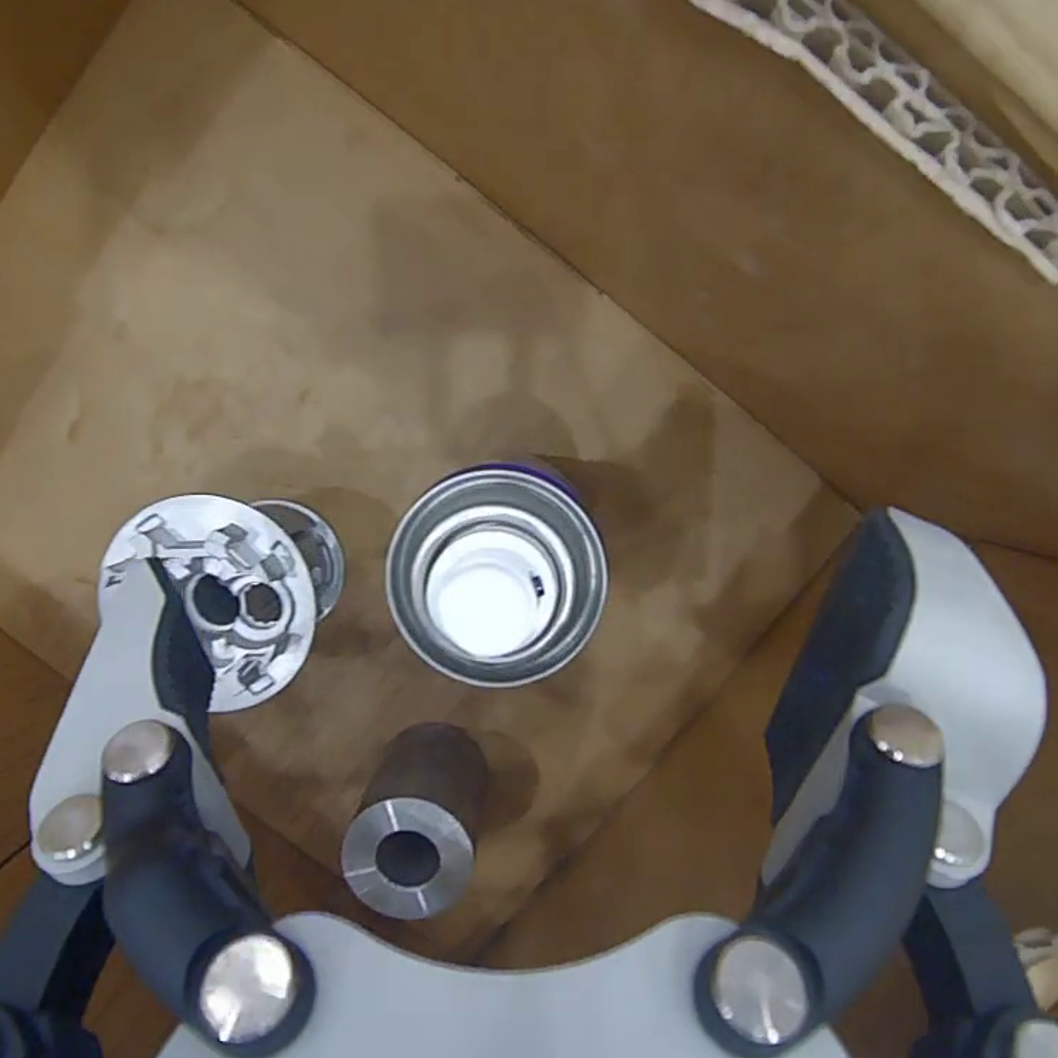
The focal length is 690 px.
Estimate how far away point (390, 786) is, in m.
0.20
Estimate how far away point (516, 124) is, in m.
0.15
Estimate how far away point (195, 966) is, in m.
0.06
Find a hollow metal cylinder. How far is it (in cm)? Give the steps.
Location: (409, 841)
Opposite edges: (364, 796), (476, 844)
Apparent span = sqrt((476 - 364)^2 + (844 - 796)^2) = 122 px
Real span: about 3.4 cm
Distance from the camera = focal length * real span / apparent span = 690 * 3.4 / 122 = 19.2 cm
